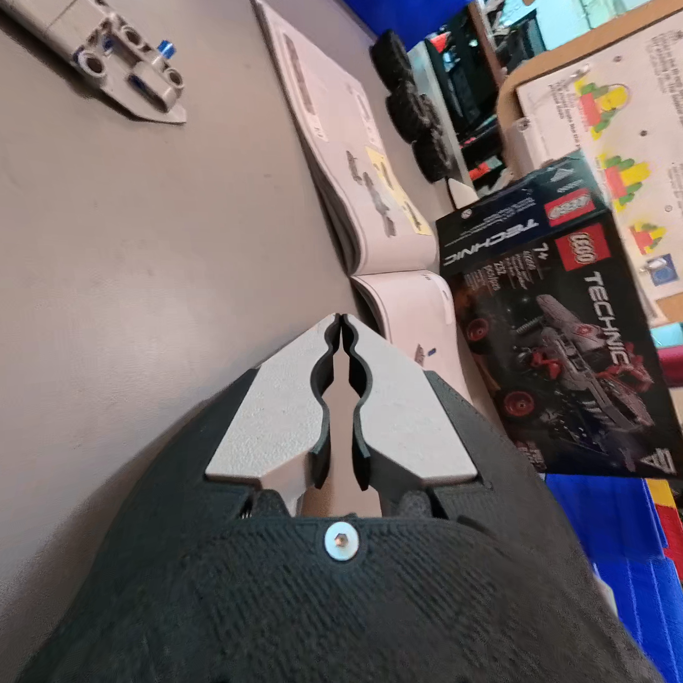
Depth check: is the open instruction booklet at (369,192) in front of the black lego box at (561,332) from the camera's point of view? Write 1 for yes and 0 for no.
1
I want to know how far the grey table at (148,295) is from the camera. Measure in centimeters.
10.3 centimeters
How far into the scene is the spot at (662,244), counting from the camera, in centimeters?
31.9 centimeters
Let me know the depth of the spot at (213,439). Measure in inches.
2.8 inches
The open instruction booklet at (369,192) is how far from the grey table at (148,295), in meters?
0.180 meters
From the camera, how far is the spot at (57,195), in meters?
0.091 meters
